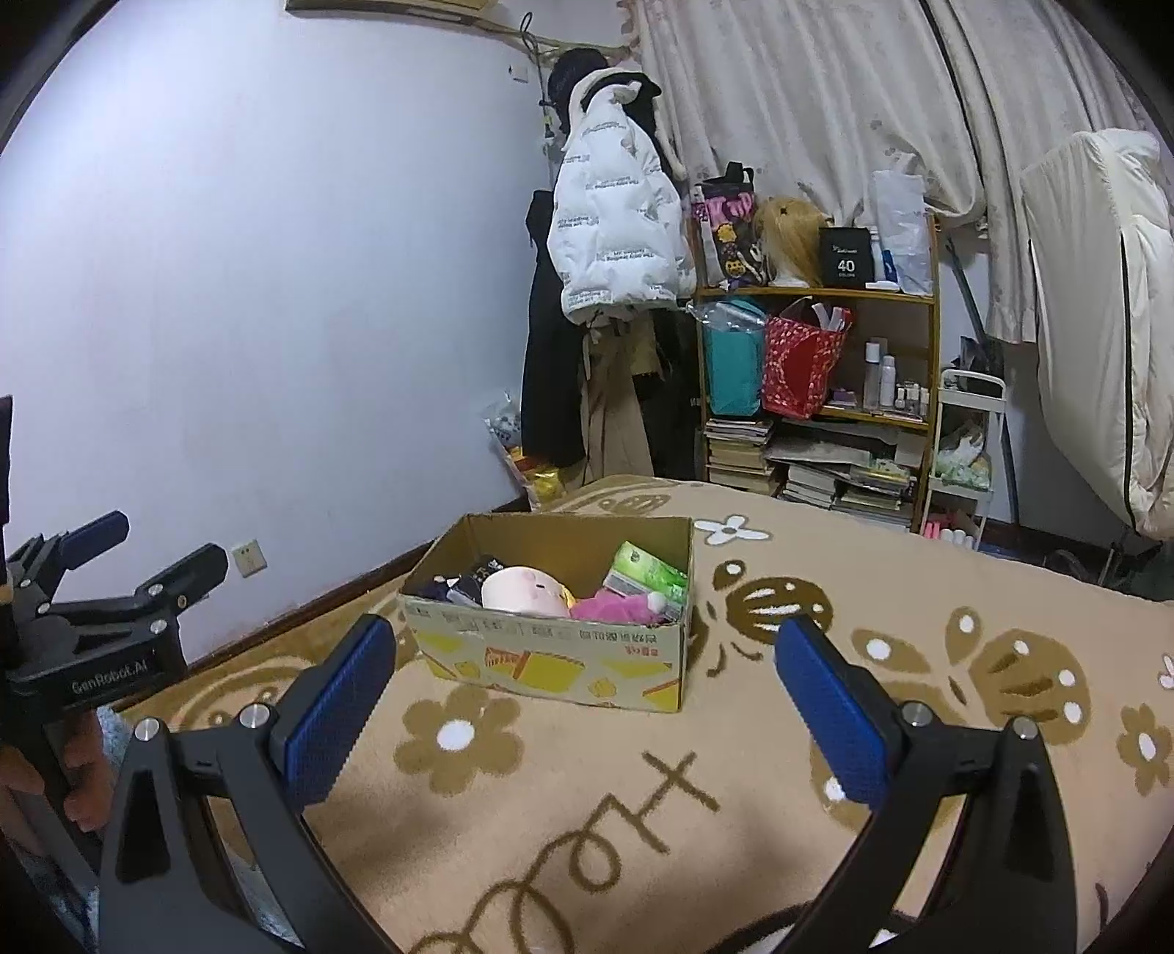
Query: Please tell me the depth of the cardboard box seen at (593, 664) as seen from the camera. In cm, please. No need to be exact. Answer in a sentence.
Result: From where the picture was taken, the cardboard box seen at (593, 664) is about 34 cm away.
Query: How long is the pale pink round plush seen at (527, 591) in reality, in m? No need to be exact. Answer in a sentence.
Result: In real life, the pale pink round plush seen at (527, 591) is about 0.07 m long.
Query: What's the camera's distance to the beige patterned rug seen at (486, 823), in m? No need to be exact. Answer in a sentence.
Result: In this image, the depth of the beige patterned rug seen at (486, 823) is roughly 0.26 m.
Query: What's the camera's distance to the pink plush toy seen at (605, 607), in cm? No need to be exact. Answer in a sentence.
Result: Relative to the camera, the pink plush toy seen at (605, 607) sits at a depth of 38 cm.
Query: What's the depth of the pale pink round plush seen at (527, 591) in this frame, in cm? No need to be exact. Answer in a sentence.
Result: From the viewpoint of this photo, the pale pink round plush seen at (527, 591) is 36 cm away.
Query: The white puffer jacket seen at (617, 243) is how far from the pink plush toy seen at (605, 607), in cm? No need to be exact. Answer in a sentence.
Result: Taking depth into account, the pink plush toy seen at (605, 607) and the white puffer jacket seen at (617, 243) are 92 cm apart.
